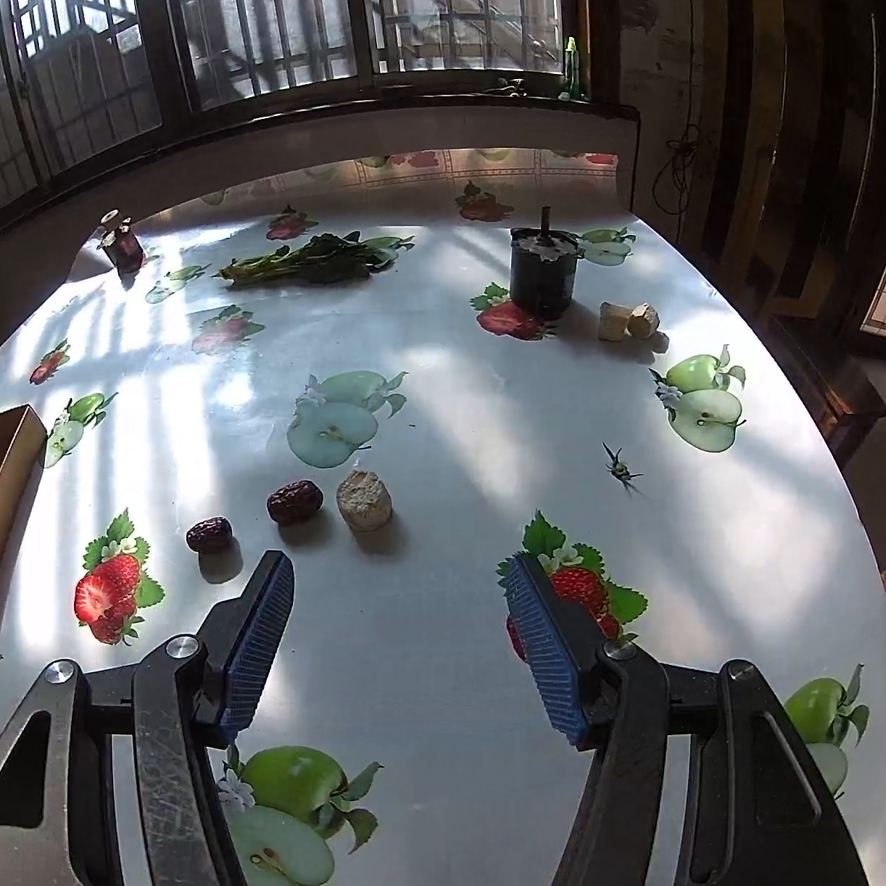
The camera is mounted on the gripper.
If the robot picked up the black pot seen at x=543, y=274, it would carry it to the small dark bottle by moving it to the left in the frame.
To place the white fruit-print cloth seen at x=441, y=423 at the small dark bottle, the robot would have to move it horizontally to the left in the image.
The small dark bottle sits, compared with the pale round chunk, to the left in the photo.
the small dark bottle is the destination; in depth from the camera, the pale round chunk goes farther
